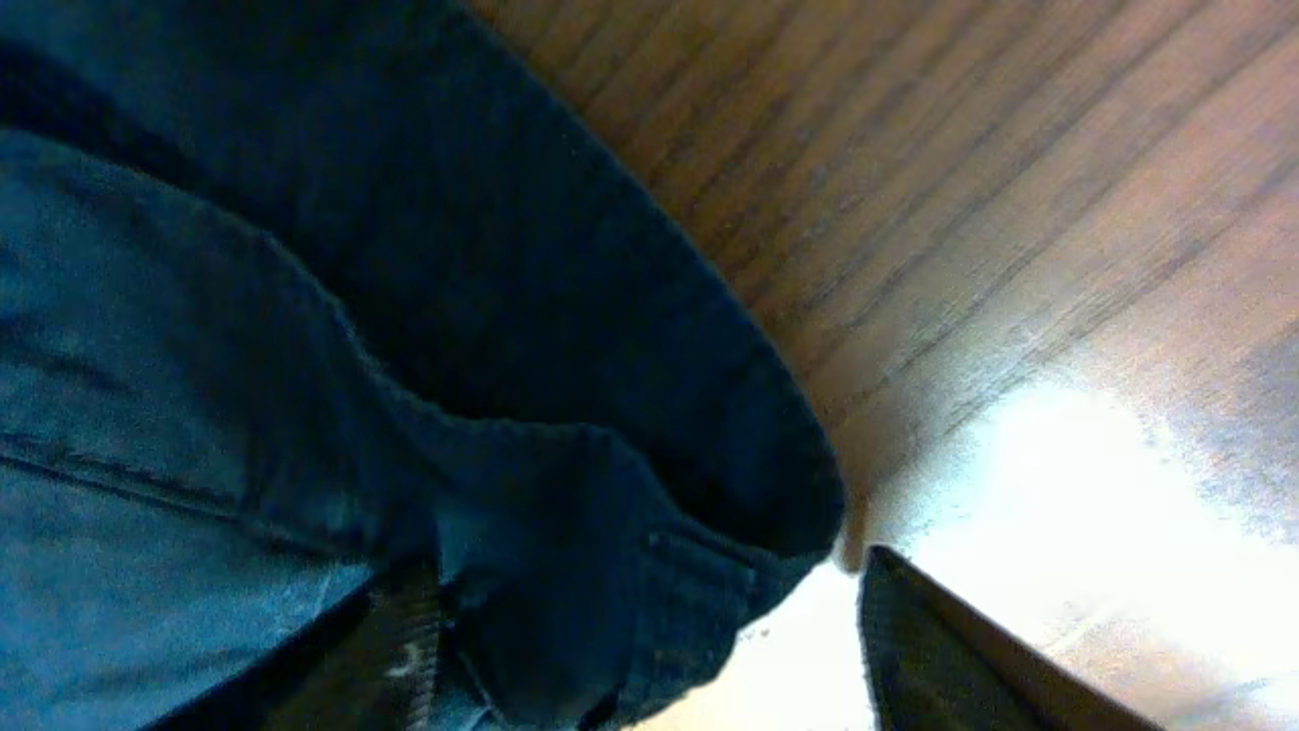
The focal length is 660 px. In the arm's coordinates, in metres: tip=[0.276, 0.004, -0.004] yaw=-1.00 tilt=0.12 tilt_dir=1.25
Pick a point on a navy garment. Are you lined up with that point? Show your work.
Navy garment: pixel (380, 346)
Spot straight below the gripper: (642, 604)
Gap right in the image ≈ -0.038 m
Gap up in the image ≈ 0.036 m
Image right, in the arm's axes = (cos(yaw), sin(yaw)) = (cos(-1.00), sin(-1.00)) = (0.540, -0.841)
Image up, in the arm's axes = (-sin(yaw), cos(yaw)) = (0.841, 0.540)
Move = gap right * image right + gap up * image up = -0.038 * (0.540, -0.841) + 0.036 * (0.841, 0.540) = (0.010, 0.051) m
Goal = tip + move = (0.276, 0.004) + (0.010, 0.051) = (0.286, 0.055) m
Distance to move = sqrt(0.010^2 + 0.051^2) = 0.052 m
Lined up (within 0.02 m)? 0.052 >= 0.02, so no
